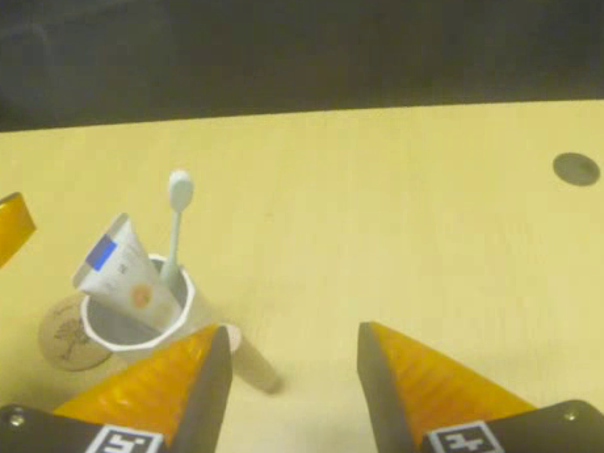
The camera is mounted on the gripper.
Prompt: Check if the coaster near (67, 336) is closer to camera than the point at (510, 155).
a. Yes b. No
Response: a. Yes

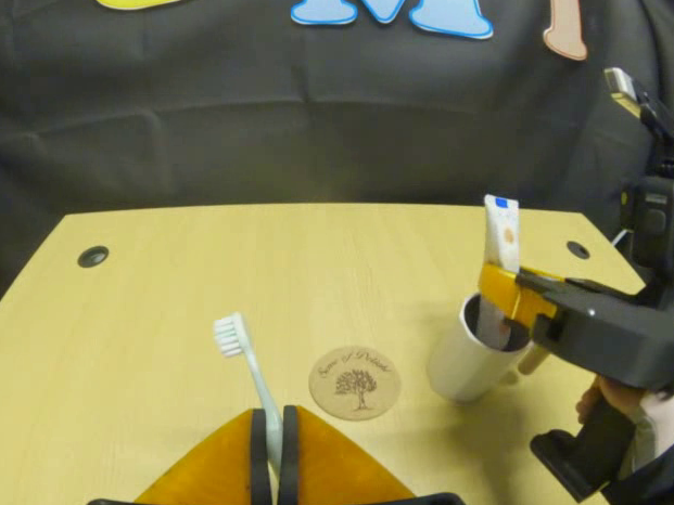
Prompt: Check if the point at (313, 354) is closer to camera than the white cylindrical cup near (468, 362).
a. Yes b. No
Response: b. No

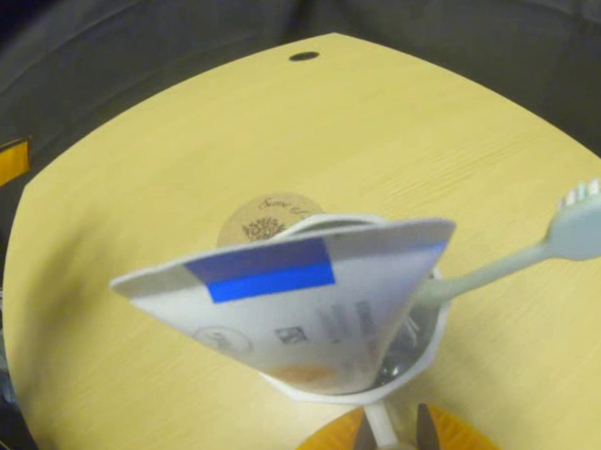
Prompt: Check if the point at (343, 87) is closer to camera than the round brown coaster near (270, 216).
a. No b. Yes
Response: a. No

